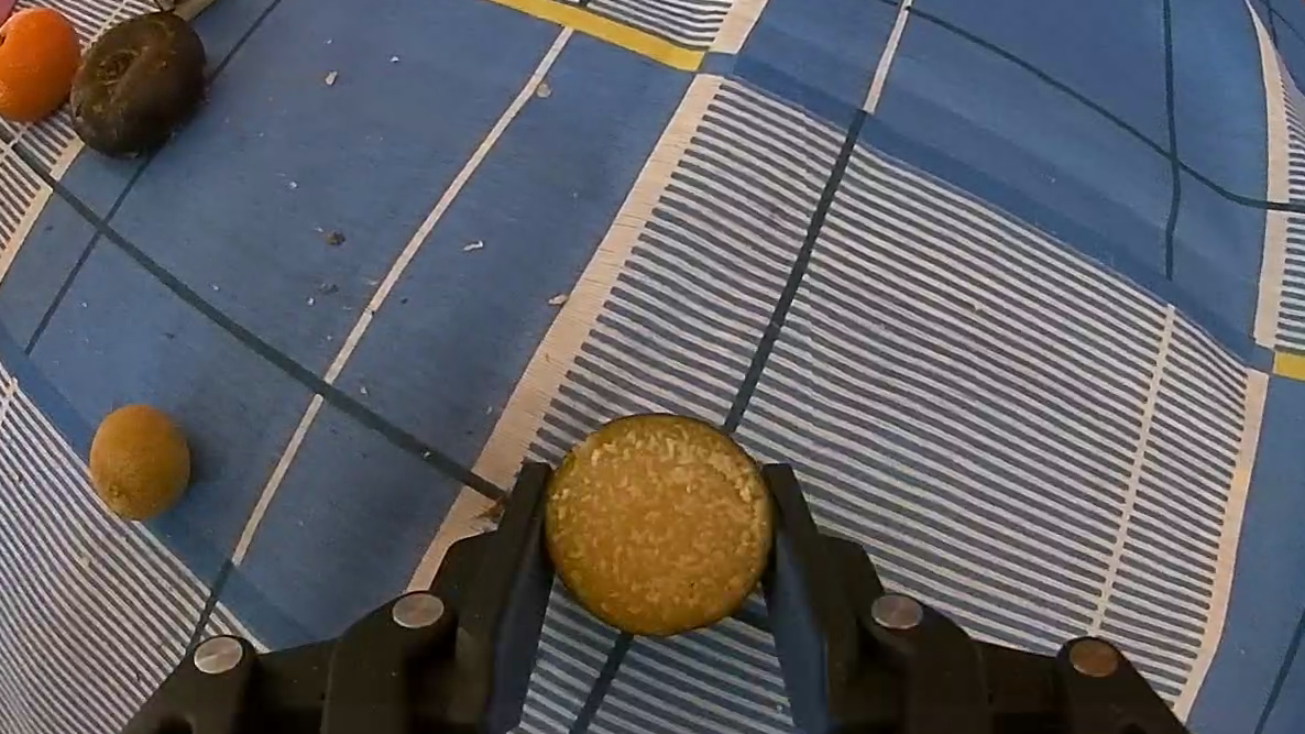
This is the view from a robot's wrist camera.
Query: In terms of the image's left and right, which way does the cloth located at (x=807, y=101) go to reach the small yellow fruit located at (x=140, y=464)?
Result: Left
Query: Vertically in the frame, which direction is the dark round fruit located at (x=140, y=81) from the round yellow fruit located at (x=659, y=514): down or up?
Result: Up
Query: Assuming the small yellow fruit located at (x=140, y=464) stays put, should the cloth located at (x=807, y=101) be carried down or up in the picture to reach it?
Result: Down
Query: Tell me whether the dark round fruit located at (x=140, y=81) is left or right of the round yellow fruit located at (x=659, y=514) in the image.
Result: Left
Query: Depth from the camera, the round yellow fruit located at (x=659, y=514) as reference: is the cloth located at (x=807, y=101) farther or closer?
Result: Farther
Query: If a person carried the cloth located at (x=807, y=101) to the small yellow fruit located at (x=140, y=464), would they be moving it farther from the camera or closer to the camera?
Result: Closer
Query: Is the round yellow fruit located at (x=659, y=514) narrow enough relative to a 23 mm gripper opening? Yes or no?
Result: No
